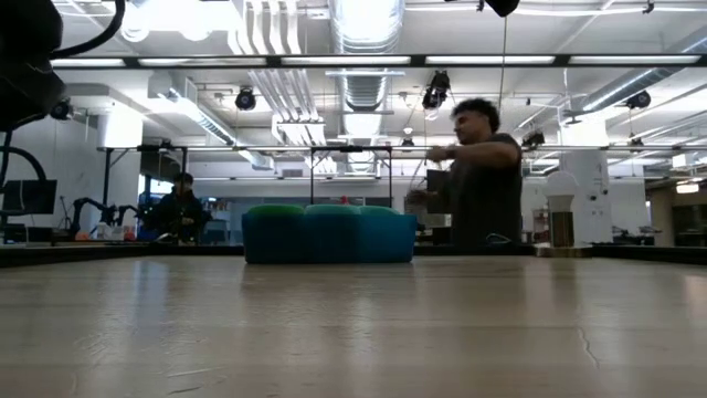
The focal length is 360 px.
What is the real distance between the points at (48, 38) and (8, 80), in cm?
7.9
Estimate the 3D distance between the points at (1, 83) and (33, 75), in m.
0.017
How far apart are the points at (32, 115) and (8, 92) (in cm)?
1.9
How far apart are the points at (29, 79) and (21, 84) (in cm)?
0.8
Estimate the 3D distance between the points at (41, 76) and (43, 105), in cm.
2.0
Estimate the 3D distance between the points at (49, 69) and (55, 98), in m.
0.020
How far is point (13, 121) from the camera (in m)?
0.245
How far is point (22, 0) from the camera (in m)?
0.165
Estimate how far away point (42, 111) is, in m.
0.237
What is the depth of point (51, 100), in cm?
24.2
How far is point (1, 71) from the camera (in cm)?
21.6
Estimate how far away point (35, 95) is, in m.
0.231
